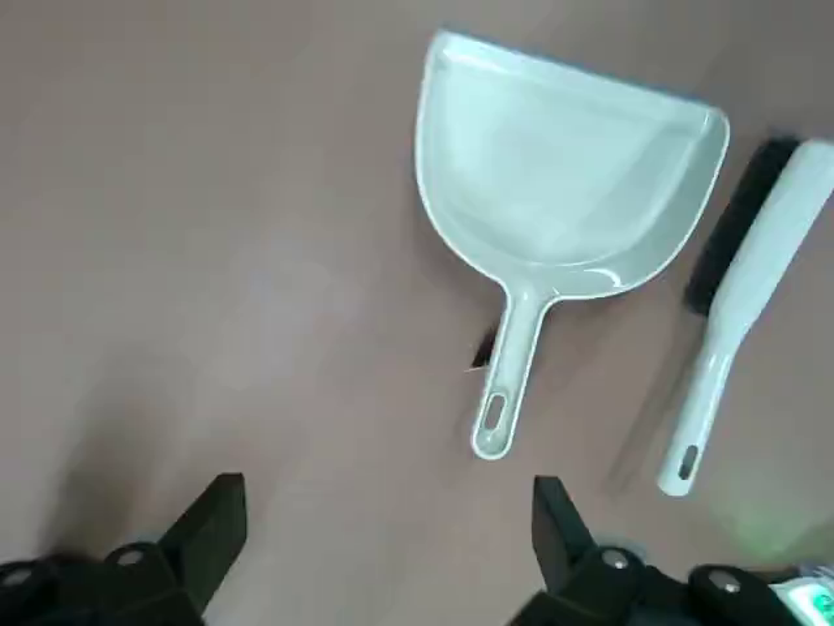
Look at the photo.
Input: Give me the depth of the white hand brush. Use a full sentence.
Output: From the lens, the white hand brush is about 0.351 metres away.
